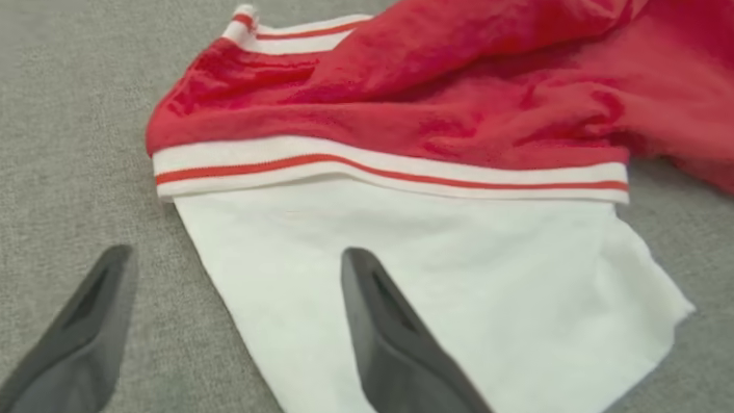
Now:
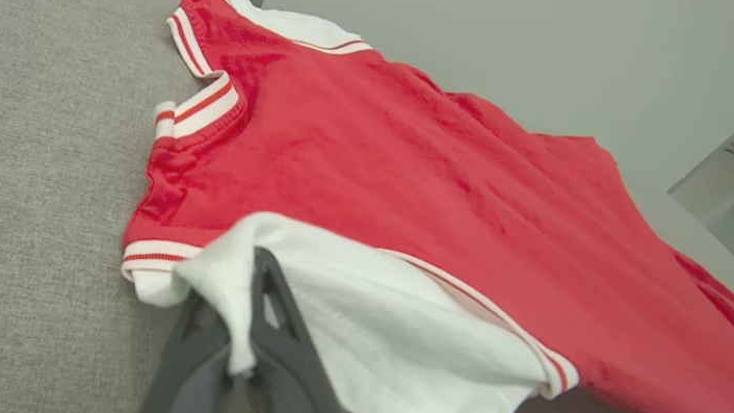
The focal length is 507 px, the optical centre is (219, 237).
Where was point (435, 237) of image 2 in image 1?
[499, 96]
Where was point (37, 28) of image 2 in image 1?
out of view
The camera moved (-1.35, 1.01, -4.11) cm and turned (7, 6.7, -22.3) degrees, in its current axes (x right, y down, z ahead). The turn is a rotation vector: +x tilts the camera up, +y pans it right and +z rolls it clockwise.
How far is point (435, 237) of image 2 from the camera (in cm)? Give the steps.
In image 1: (499, 96)
Lens distortion: small
With the camera's turn undone = (499, 96) rotated by (-7, -6.7, 22.3) degrees = (442, 262)
Shift in y = 262 - 237 = 25 px
Pixels from centre = 262 - 237 = 25 px
Depth = (focal length * move down - pixels from centre * move ahead) / shift = (507 * 1.01 - 25 * (-4.11)) / 25 = (512.07 - (-102.75)) / 25 = 614.82 / 25 = 24.6 cm
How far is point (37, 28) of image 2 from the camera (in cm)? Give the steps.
In image 1: out of view, so can't triangulate
Estimated depth: about 27.0 cm
